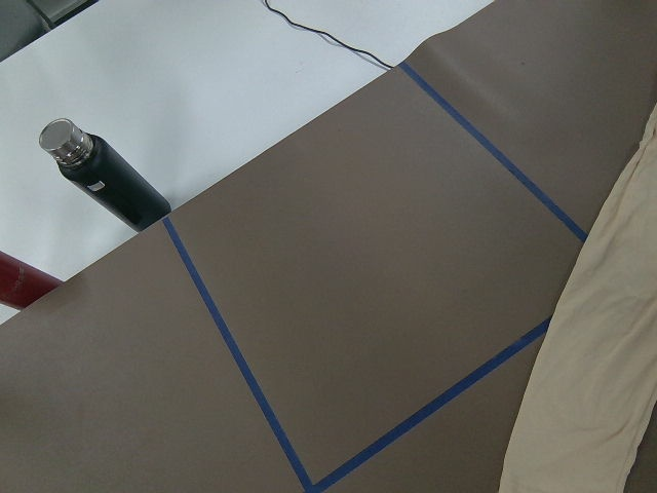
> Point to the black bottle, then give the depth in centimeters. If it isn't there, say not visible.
103,174, 64.7 cm
